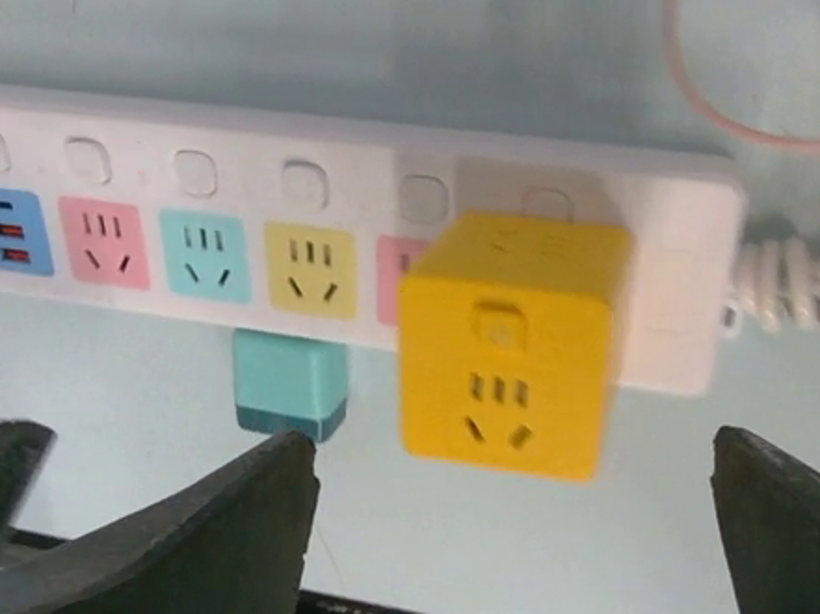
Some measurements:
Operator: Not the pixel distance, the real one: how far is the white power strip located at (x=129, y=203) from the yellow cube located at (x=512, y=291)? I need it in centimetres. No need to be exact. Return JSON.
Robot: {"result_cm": 17}
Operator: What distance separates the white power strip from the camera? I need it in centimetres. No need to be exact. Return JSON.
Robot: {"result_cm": 29}
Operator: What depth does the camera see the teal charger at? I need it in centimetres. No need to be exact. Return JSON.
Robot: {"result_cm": 31}
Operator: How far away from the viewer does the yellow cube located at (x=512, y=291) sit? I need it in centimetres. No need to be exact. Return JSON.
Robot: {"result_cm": 21}
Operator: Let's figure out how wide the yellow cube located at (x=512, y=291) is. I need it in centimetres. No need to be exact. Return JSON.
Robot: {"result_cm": 6}
